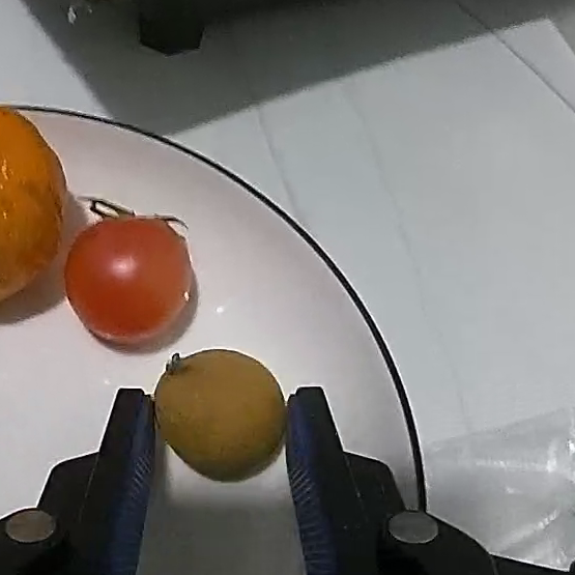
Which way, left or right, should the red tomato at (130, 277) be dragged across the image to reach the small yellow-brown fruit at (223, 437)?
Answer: Right
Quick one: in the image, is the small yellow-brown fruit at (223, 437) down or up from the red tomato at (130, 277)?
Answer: Down
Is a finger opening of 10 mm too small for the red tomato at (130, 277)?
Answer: Yes
